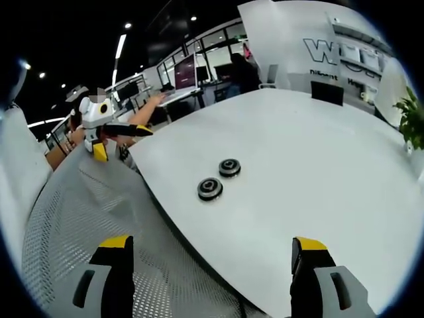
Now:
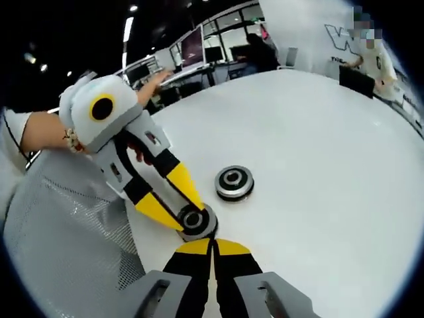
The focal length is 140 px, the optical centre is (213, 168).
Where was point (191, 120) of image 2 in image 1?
[192, 133]
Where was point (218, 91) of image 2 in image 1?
[208, 111]
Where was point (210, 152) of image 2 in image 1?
[211, 153]
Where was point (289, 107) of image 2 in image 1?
[265, 123]
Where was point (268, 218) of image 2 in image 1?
[250, 183]
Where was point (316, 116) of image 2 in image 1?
[283, 128]
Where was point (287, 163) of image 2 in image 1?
[260, 156]
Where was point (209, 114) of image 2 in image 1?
[206, 129]
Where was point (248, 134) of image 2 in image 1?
[235, 142]
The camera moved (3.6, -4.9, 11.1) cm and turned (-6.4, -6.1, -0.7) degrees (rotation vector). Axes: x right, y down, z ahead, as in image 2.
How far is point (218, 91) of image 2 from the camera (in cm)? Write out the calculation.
Same point in image 1: (208, 111)
Lens distortion: too large to triangulate
Estimated depth ≈ 47.7 cm
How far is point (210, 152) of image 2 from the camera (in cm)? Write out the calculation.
Same point in image 1: (211, 153)
Lens distortion: small
Corrected for the turn = (211, 153) rotated by (6.4, 6.1, 0.7) degrees = (226, 137)
Parallax in x = 226 - 210 = 16 px
Pixels from centre = 226 - 213 = 13 px
Depth = (focal length · move right - pixels from centre · move ahead) / parallax = (140 · 3.6 - 13 · 11.1) / 16 = (504 - 144.3) / 16 = 359.7 / 16 = 22.5 cm
